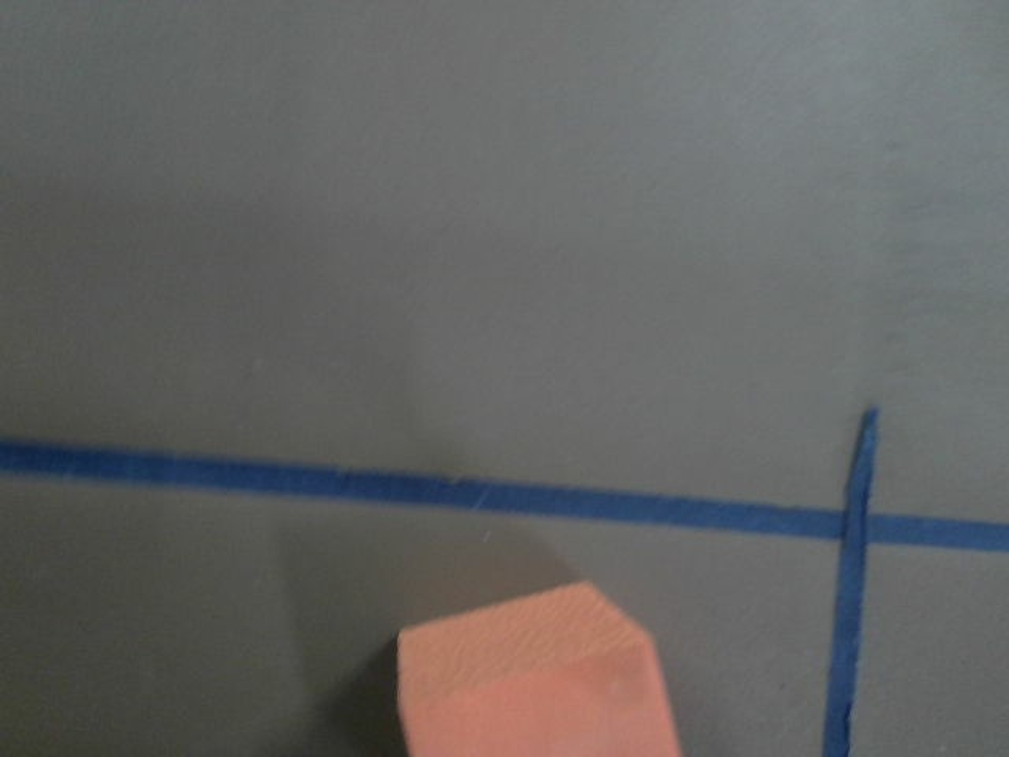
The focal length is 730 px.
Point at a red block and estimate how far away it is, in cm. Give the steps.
Pixel: (547, 674)
Edges: (399, 670), (659, 670)
Apparent size = 659 - 399 = 260 px
Actual size ≈ 6.5 cm
Distance from the camera = focal length * actual size / apparent size = 730 * 6.5 / 260 = 18.2 cm
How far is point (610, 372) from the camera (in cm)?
23.3
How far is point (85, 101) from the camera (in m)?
0.21
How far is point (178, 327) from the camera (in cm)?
21.6
